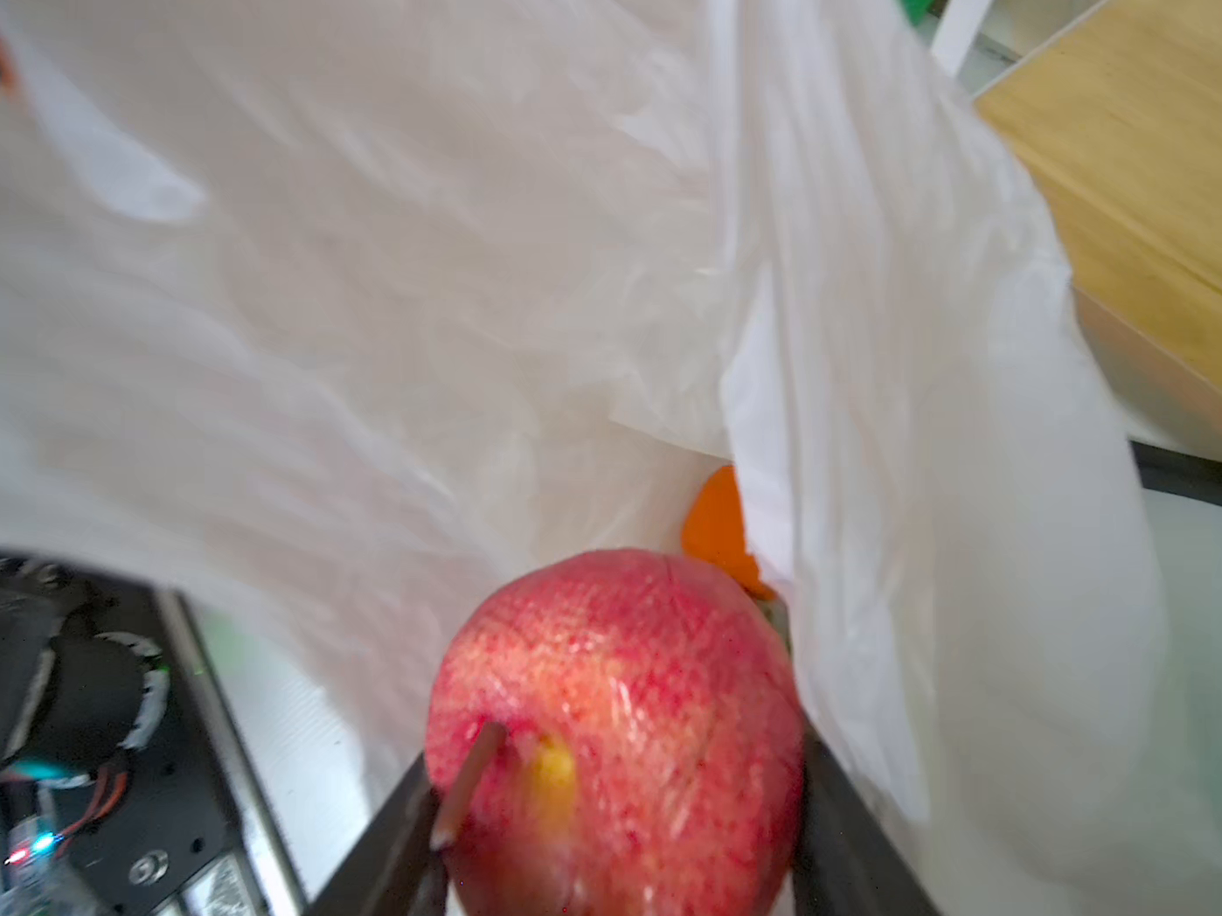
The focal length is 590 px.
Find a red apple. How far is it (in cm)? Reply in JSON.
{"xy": [616, 858], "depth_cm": 7.1}
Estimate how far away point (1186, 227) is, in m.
0.20
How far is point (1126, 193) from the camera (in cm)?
21.2
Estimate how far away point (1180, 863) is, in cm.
26.3
